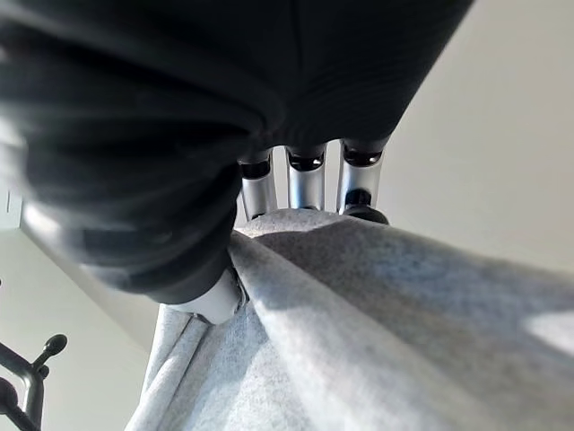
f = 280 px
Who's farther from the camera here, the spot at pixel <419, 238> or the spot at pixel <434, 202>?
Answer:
spot at pixel <434, 202>
